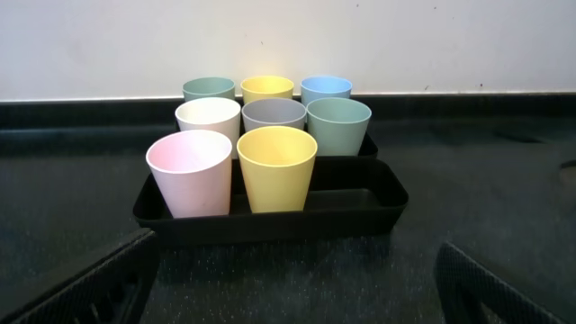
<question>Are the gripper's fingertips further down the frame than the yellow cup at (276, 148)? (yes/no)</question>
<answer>Yes.</answer>
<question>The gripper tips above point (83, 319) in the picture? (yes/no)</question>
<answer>Yes.</answer>
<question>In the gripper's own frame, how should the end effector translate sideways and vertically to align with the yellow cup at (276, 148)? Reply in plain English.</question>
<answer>Shift 19 millimeters left and 51 millimeters down.</answer>
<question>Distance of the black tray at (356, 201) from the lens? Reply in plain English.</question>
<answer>Estimated at 346 millimeters.</answer>
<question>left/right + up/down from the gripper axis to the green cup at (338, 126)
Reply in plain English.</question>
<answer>To line the gripper up with the green cup at (338, 126) in its own frame, it should move 49 millimeters right and 38 millimeters down.</answer>
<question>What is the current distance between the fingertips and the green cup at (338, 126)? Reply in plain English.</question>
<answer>Close to 259 millimeters.</answer>
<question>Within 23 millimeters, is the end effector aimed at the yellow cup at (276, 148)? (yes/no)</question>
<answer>no</answer>
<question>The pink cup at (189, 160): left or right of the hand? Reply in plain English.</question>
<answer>Pretty sure it's left.</answer>
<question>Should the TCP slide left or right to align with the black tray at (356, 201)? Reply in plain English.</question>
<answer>Right, as far as I can tell.</answer>
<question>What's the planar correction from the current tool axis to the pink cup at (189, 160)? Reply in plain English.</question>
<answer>Aligning the claw with the pink cup at (189, 160) in the end effector's frame takes 108 millimeters left and 58 millimeters down.</answer>
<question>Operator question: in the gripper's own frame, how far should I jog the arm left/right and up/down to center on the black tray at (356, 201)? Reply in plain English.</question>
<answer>Move the gripper 75 millimeters right and 121 millimeters down.</answer>
